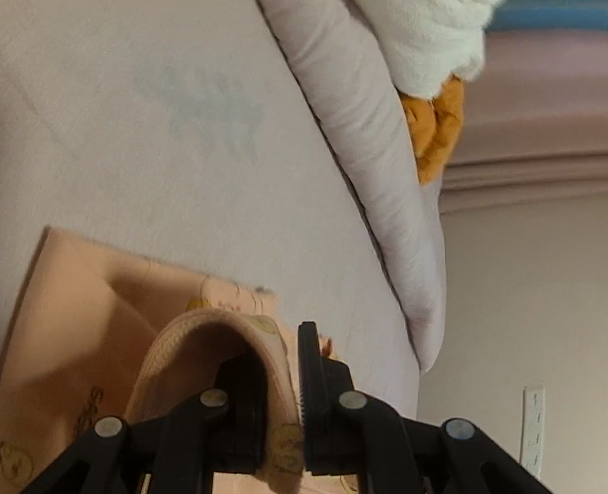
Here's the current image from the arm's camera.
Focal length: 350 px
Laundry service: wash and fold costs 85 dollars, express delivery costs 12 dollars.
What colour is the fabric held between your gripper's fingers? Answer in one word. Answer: Peach
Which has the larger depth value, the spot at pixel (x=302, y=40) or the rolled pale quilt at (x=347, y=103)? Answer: rolled pale quilt at (x=347, y=103)
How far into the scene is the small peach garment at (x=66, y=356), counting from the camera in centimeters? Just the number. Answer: 9.1
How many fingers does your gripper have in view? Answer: Two fingers
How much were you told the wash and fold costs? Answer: The wash and fold costs 85 dollars.
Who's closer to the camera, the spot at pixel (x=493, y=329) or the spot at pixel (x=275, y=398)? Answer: spot at pixel (x=275, y=398)
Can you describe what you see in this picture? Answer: My black gripper is holding a fold of printed peach fabric over a pale, fabric-covered surface, with a pale padded roll, some bundled cloth, a wall and pinkish drapery beyond.
